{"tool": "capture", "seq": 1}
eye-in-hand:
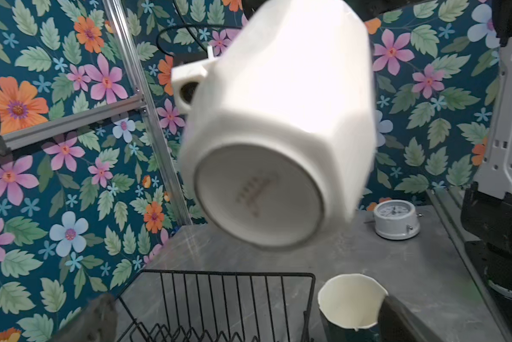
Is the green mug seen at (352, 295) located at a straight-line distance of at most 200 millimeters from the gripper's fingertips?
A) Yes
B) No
B
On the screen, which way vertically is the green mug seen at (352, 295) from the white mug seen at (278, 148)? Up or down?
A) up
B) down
B
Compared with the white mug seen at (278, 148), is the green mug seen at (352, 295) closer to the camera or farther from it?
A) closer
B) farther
B
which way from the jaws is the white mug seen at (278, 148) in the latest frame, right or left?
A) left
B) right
B
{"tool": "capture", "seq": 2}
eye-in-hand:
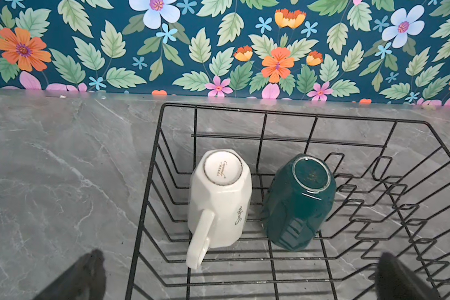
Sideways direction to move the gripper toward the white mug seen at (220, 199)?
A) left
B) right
A
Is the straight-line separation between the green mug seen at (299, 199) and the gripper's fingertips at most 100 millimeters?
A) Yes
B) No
B
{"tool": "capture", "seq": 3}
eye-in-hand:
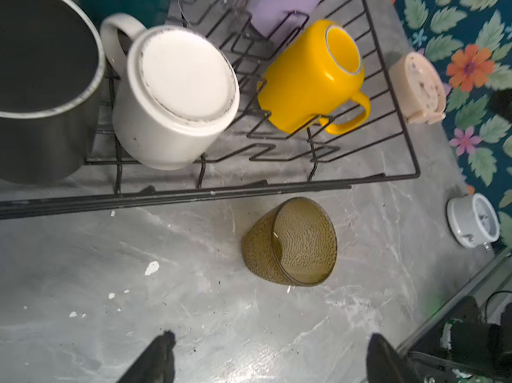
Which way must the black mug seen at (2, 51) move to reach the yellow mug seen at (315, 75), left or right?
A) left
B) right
B
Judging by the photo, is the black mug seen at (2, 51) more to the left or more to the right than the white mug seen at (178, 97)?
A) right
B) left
B
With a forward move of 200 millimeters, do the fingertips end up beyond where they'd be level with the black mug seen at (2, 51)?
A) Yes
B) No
A
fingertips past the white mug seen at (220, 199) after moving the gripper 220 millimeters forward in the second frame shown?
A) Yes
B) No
A
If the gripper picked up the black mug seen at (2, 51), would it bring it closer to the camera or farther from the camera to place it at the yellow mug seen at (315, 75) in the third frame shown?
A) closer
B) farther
B
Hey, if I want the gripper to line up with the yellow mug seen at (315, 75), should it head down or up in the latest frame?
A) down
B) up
B
